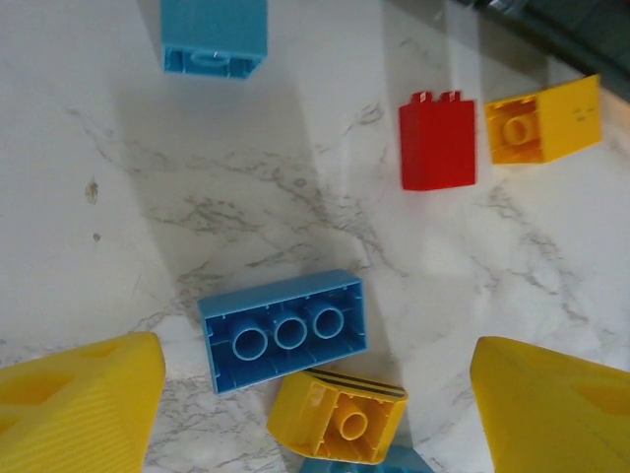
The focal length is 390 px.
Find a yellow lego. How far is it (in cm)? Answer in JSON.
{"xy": [329, 414], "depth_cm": 15.9}
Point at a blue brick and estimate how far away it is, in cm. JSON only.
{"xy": [404, 458], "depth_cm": 19.3}
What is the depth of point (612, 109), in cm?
22.8
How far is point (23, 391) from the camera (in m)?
0.070
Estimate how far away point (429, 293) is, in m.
0.198
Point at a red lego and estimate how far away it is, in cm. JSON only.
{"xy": [438, 148], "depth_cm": 16.9}
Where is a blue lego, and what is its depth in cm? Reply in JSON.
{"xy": [279, 329], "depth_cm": 15.4}
